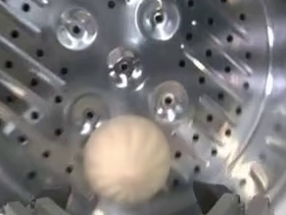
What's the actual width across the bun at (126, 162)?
7.3 centimetres
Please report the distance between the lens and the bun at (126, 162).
25.3 centimetres
